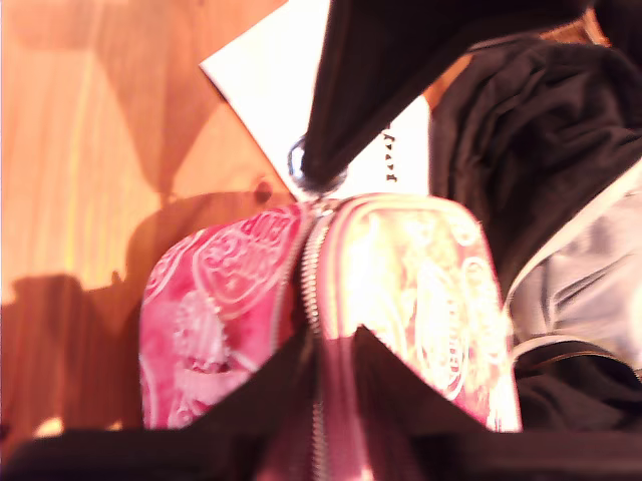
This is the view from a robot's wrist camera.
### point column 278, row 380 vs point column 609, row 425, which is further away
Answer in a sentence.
Between point column 278, row 380 and point column 609, row 425, the more distant from the lens is point column 609, row 425.

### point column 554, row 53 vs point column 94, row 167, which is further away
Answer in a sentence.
Between point column 554, row 53 and point column 94, row 167, the more distant from the lens is point column 554, row 53.

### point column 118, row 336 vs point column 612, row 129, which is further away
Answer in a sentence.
Between point column 118, row 336 and point column 612, row 129, the more distant from the lens is point column 612, row 129.

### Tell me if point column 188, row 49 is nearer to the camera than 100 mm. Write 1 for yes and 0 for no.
0

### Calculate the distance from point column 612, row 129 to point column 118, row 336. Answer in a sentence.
The vector from point column 612, row 129 to point column 118, row 336 has a length of 479 mm.

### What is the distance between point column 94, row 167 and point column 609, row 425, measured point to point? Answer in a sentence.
The Euclidean distance from point column 94, row 167 to point column 609, row 425 measures 462 mm.

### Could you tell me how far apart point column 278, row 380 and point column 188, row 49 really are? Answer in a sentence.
The 3D distance between point column 278, row 380 and point column 188, row 49 comes to 209 mm.

